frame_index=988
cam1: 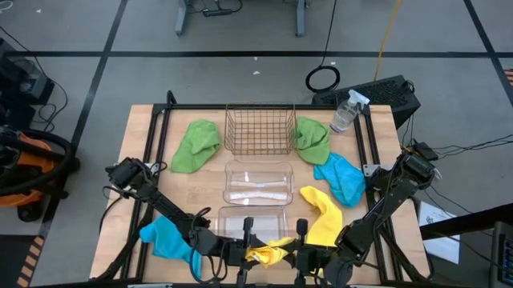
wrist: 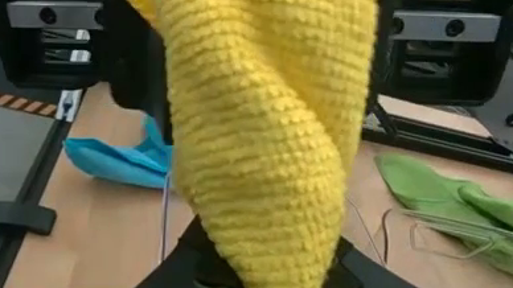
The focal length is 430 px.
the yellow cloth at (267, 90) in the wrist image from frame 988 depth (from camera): 6.9 centimeters
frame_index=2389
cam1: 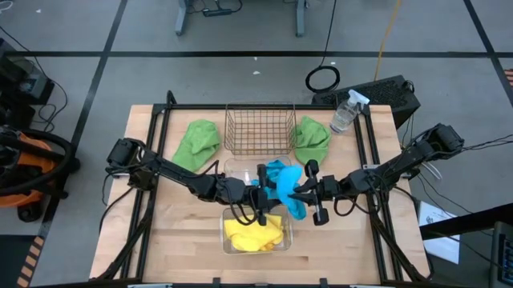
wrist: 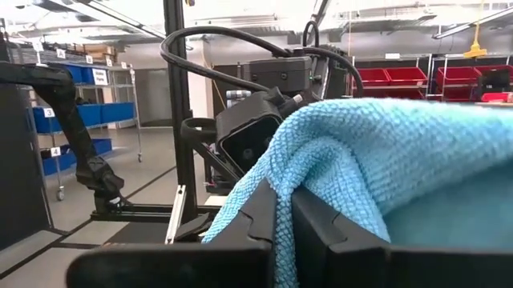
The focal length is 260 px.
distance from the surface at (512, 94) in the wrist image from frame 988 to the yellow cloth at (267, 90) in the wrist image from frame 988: 412.0 centimeters
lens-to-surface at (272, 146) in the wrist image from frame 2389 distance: 9.7 centimeters
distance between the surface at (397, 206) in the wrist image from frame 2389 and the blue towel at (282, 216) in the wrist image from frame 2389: 4.5 centimeters
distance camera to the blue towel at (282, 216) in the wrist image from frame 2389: 8.7 centimeters
